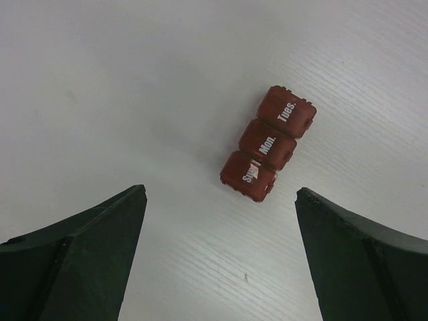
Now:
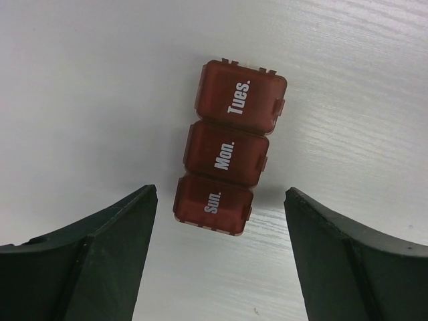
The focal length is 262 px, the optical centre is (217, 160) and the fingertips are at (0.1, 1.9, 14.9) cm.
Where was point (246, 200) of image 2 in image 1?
[271, 179]
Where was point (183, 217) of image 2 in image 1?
[225, 180]
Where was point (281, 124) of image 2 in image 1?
[307, 134]
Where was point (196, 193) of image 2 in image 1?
[240, 165]
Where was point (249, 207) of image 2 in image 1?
[271, 184]
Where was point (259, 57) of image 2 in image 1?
[305, 92]
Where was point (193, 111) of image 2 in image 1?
[255, 112]
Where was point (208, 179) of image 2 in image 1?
[251, 157]
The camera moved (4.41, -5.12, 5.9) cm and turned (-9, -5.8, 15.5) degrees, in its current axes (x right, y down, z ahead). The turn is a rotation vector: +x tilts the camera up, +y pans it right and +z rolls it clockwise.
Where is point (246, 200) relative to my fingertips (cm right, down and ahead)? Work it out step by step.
In image 1: (271, 179)
Lens distortion: small
Corrected for the turn = (271, 179) rotated by (9, 5.8, -15.5) degrees = (297, 119)
Shift in y = 119 - 200 = -81 px
Pixels from centre = 119 - 160 = -41 px
Depth = (focal length × move down - pixels from centre × move ahead) / shift = (262 × (-5.12) - (-41) × 5.9) / (-81) = (-1341.44 - (-241.9)) / (-81) = -1099.54 / (-81) = 13.6 cm
Right of the camera = (x - centre x) × depth / focal length = (246 - 217) × 13.6 / 262 = 1.5 cm
Down from the camera = (y - centre y) × depth / focal length = (200 - 160) × 13.6 / 262 = 2.1 cm
From the fingertips = (right, down, depth) - fingertips = (1.5, 2.1, 13.6) - (0.1, 1.9, 14.9) = (1.4, 0.2, -1.3) cm
Is that point where the fingertips would close? yes
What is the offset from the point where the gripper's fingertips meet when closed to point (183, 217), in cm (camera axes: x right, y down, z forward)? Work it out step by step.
In image 1: (225, 180)
Lens distortion: small
Corrected for the turn = (225, 180) rotated by (9, 5.8, -15.5) degrees = (251, 133)
Shift in y = 133 - 217 = -84 px
Pixels from centre = 133 - 160 = -27 px
Depth = (focal length × move down - pixels from centre × move ahead) / shift = (262 × (-5.12) - (-27) × 5.9) / (-84) = (-1341.44 - (-159.3)) / (-84) = -1182.14 / (-84) = 14.1 cm
Right of the camera = (x - centre x) × depth / focal length = (183 - 217) × 14.1 / 262 = -1.8 cm
Down from the camera = (y - centre y) × depth / focal length = (217 - 160) × 14.1 / 262 = 3.1 cm
From the fingertips = (right, down, depth) - fingertips = (-1.8, 3.1, 14.1) - (0.1, 1.9, 14.9) = (-1.9, 1.2, -0.8) cm
Is that point where the fingertips would close? yes
